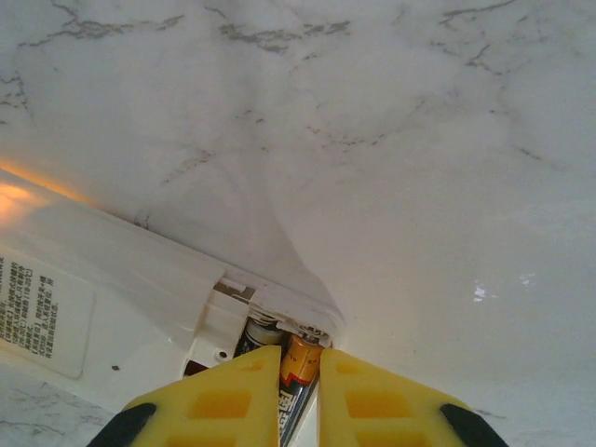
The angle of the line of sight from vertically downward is 19 degrees.
